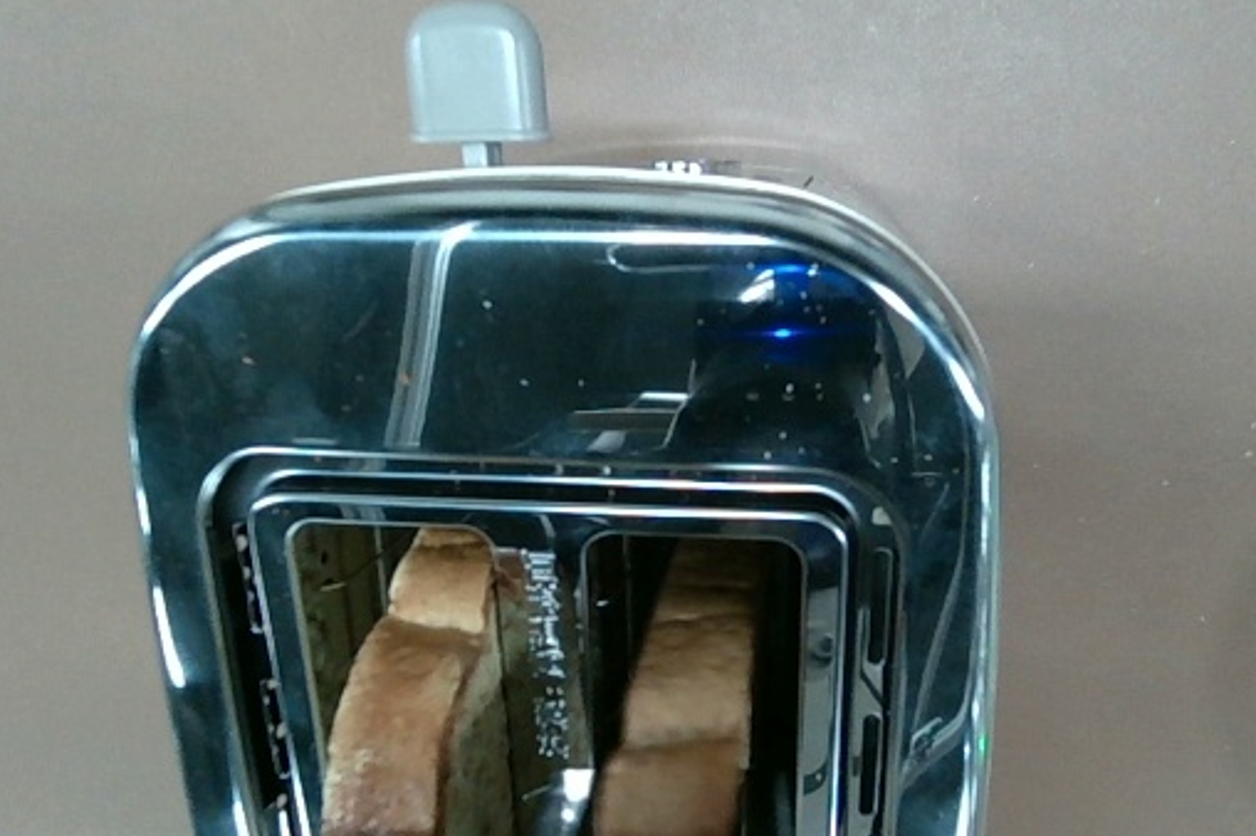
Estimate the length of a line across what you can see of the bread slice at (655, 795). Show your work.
Actual size ≈ 2.2 cm
Opposite edges: (595, 792), (744, 800)
Size in the image = √((744 - 595)² + (800 - 792)²) = 149 px
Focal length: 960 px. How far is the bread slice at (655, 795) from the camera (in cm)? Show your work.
Depth = focal length · actual size / size in the image = 960 · 2.2 / 149 = 14.2 cm
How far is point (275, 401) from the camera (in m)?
0.15
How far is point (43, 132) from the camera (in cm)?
33.0
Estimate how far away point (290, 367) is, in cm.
15.1
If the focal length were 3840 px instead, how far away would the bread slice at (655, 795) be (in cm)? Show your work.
Depth = focal length · actual size / size in the image = 3840 · 2.2 / 149 = 56.7 cm
